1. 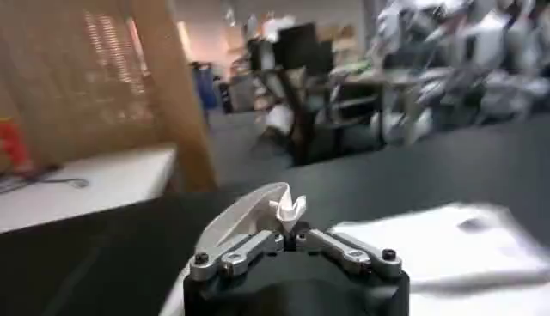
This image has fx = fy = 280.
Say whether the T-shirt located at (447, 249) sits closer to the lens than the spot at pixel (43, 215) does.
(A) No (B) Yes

(B)

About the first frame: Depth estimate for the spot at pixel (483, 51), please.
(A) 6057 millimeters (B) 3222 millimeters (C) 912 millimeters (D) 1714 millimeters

(D)

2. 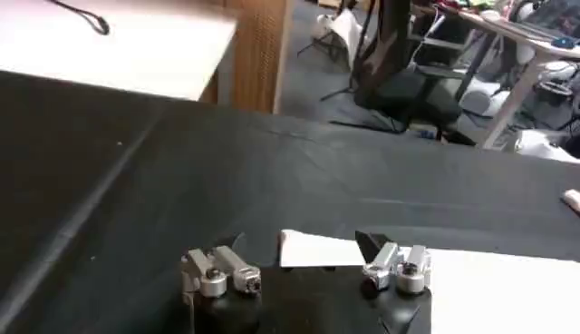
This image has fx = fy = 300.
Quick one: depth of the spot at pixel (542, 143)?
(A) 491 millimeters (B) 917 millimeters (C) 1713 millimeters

(C)

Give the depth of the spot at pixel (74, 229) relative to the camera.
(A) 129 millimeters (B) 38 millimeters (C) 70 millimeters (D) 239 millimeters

(D)

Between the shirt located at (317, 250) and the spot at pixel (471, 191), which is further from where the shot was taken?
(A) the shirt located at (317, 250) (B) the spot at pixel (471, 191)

(B)

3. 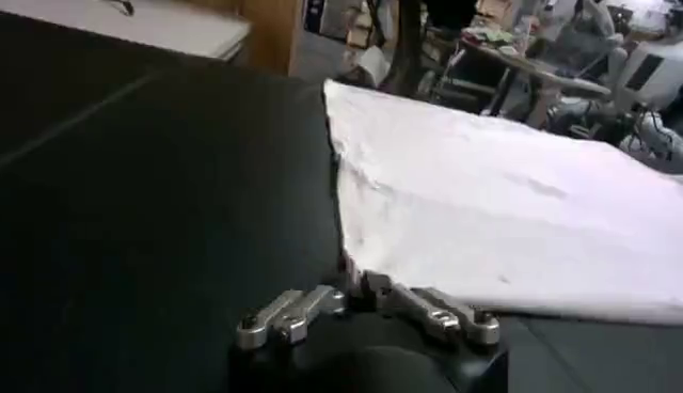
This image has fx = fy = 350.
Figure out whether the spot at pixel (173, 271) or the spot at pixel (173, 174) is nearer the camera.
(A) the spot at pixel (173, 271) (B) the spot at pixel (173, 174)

(A)

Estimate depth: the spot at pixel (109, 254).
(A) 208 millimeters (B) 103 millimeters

(A)

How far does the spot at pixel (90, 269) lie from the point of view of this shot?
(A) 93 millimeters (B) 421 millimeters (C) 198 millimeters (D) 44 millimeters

(C)

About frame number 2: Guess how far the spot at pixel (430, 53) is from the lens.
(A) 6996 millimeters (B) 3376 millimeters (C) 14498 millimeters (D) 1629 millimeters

(B)

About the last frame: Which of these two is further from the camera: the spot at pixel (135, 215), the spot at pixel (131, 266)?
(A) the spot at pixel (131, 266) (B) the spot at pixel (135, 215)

(B)

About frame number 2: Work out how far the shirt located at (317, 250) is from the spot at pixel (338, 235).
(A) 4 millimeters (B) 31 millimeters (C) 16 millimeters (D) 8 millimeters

(B)

